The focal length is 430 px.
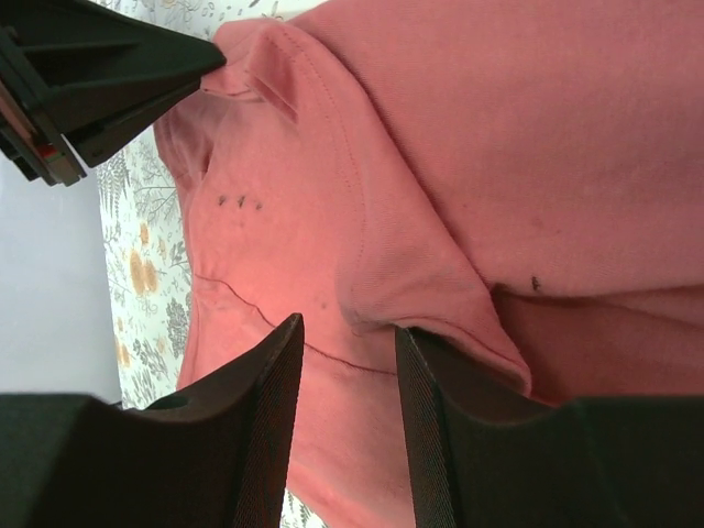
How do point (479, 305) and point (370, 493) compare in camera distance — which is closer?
point (479, 305)

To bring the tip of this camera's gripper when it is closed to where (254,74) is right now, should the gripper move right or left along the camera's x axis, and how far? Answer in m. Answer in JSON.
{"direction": "left", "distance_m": 0.036}

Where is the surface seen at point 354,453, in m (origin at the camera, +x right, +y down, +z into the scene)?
(0.001, 0.080, 0.186)

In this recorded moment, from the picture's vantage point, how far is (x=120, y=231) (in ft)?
1.457

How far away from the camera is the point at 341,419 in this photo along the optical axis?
19.0 centimetres

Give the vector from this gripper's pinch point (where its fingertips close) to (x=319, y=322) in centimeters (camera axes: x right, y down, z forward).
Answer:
(-1.3, 0.5, 4.3)

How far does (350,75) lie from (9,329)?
541mm

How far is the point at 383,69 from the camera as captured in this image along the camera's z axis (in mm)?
150

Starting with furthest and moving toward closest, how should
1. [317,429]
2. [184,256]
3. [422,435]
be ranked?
[184,256], [317,429], [422,435]

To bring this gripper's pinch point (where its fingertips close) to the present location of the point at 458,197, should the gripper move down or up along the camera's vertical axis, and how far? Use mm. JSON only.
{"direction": "up", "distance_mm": 42}

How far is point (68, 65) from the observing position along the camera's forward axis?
0.174 m

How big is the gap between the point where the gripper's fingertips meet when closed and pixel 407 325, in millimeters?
27

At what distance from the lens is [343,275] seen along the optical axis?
16.1 centimetres

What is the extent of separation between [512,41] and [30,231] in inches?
21.70

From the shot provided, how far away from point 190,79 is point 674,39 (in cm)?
18.2

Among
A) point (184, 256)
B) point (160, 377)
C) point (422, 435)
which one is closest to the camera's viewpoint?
point (422, 435)

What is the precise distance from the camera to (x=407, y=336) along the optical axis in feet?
0.397

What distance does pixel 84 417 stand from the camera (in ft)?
0.114

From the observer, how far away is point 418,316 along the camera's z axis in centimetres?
12.8

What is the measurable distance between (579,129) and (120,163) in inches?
16.28

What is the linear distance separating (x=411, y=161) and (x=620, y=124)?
2.50 inches

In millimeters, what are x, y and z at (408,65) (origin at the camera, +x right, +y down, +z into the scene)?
(19, -68, 145)

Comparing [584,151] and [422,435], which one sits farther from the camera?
[584,151]

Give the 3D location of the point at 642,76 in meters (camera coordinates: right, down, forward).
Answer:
(0.068, -0.045, 0.101)

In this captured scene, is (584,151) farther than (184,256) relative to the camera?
No

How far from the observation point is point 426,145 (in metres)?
0.146

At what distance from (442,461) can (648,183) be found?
3.17 inches
